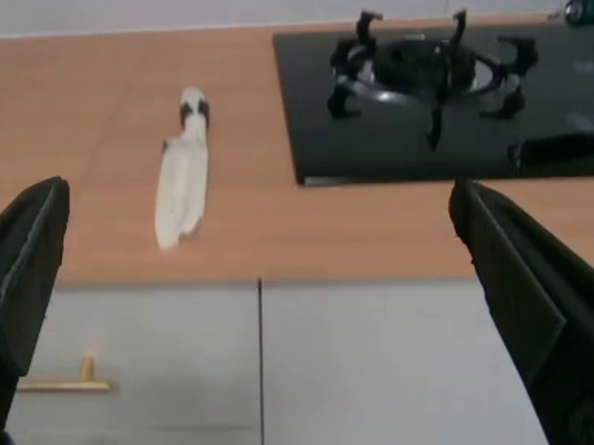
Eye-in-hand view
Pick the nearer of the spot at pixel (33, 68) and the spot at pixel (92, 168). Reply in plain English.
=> When the spot at pixel (33, 68) and the spot at pixel (92, 168) are compared by distance to the camera, the closer is the spot at pixel (92, 168).
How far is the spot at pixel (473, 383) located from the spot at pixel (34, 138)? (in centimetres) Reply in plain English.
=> The distance separating the spot at pixel (473, 383) and the spot at pixel (34, 138) is roughly 49.3 cm.
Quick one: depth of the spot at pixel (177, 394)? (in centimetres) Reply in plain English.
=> The spot at pixel (177, 394) appears at a camera distance of 48.9 cm.
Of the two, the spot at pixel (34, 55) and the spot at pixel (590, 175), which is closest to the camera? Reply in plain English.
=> Looking at the spot at pixel (34, 55) and the spot at pixel (590, 175), what sits nearer the lens is the spot at pixel (590, 175).
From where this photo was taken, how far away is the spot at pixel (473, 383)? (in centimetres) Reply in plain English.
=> The spot at pixel (473, 383) lies at roughly 52.4 cm from the camera.
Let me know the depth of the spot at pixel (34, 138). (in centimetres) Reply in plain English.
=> From the lens, the spot at pixel (34, 138) is about 46.8 cm away.
